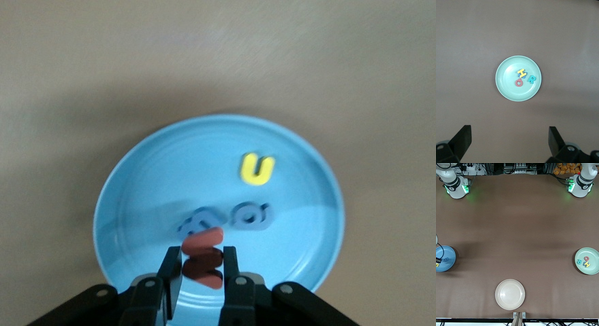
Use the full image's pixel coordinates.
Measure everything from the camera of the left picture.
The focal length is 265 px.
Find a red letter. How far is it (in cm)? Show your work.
Position in the image: (202, 257)
Endpoints: (201, 284), (202, 231)
Span in pixels = √((202 − 201)² + (284 − 231)²) = 53 px
Actual span ≈ 2.8 cm
Distance from the camera = focal length × actual span ÷ span in pixels = 265 × 2.8 ÷ 53 = 14.0 cm
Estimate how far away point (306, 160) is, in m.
0.199
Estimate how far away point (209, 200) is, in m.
0.218
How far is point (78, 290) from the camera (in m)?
0.241
